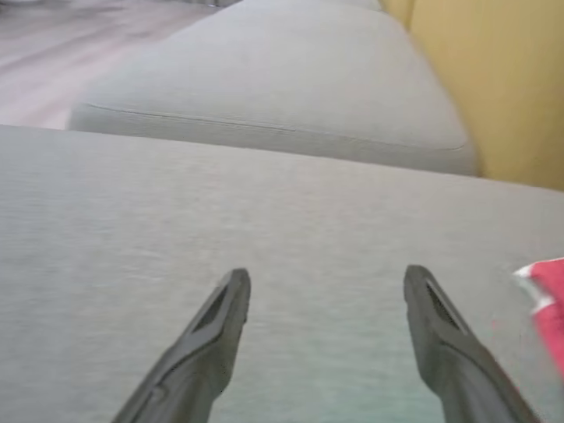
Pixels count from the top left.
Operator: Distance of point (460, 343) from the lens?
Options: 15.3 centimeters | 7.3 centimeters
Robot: 7.3 centimeters
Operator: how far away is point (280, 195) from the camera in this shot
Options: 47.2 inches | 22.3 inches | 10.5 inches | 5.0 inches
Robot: 10.5 inches
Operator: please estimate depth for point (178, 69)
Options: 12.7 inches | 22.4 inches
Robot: 22.4 inches
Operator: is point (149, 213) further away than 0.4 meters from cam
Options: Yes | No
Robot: No
